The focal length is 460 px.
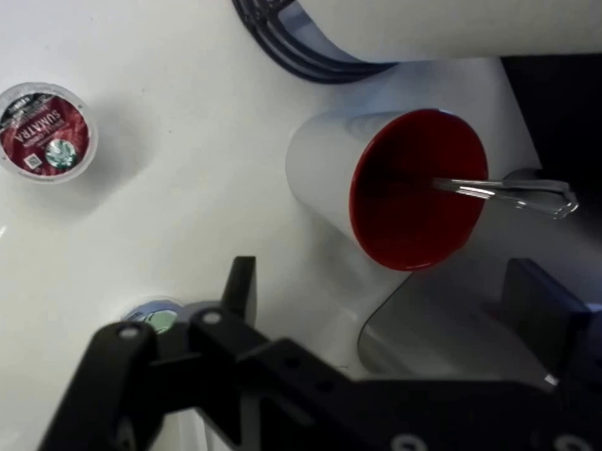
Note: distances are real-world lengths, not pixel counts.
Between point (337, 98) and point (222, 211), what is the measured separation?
0.116 meters

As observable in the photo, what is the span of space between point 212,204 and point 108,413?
9.55 inches

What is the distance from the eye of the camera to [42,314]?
0.293m

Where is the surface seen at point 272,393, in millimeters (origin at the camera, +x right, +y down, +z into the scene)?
(-5, 32, 86)

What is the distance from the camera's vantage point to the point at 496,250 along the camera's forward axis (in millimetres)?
371

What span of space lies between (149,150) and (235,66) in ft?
0.256

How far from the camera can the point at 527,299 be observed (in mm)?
145

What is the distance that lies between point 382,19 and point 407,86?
0.468 ft

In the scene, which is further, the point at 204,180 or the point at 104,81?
the point at 204,180

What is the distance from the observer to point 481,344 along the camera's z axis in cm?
31.9

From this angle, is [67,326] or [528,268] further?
[67,326]

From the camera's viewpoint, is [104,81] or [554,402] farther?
[104,81]

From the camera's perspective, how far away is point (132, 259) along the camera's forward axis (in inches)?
12.05

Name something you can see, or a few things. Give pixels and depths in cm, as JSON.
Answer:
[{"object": "shiny utensil", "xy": [504, 190], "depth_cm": 25.1}, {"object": "mug", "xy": [385, 194], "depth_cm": 32.5}]

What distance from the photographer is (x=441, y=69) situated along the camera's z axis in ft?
1.183

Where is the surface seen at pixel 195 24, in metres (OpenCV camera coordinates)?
(-0.065, -0.123, 0.282)

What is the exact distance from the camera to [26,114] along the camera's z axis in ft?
0.726

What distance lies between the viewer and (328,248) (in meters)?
0.366
